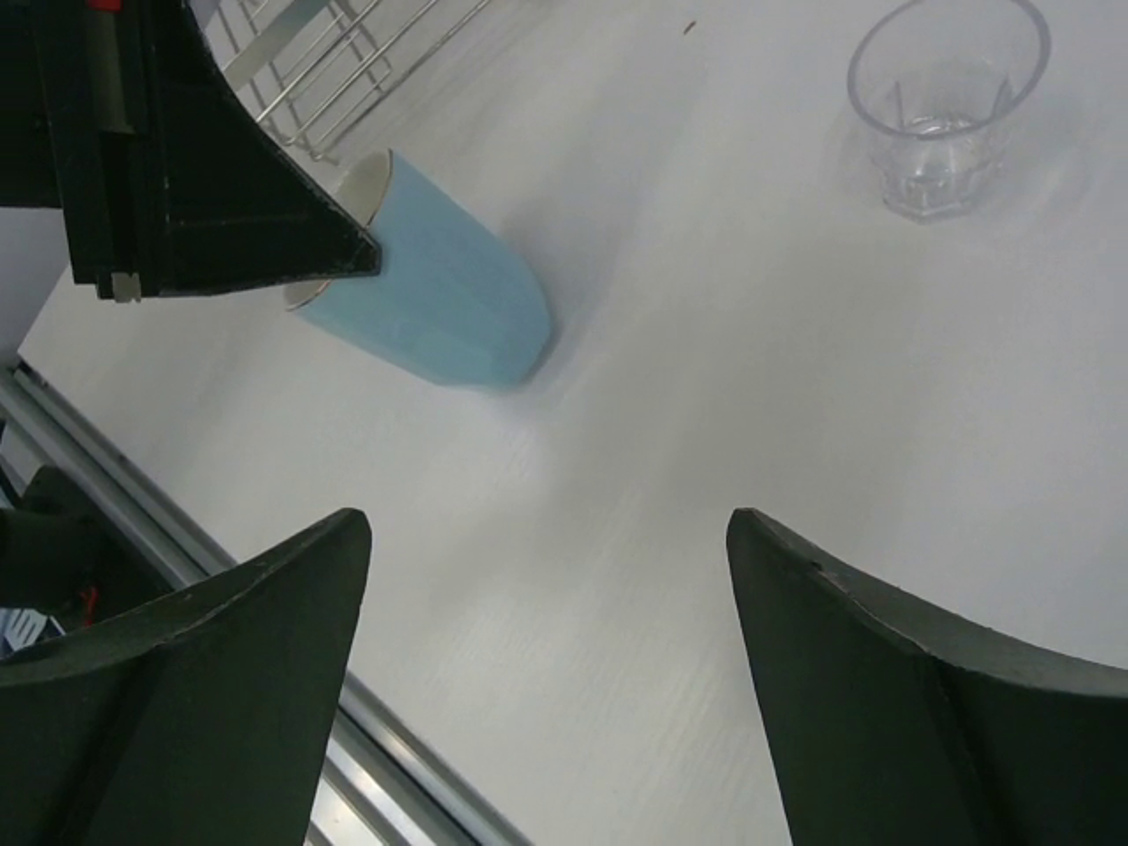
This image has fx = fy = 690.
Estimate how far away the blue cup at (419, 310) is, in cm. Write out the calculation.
True size ~ 7.5 cm
Endpoints: (392, 364), (469, 215)
Apparent size = sqrt((469 - 392)**2 + (364 - 215)**2) = 168 px
Depth = focal length * true size / apparent size = 690 * 7.5 / 168 = 30.8 cm
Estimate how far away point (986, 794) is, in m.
0.062
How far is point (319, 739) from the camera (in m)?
0.119
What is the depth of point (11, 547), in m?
0.418
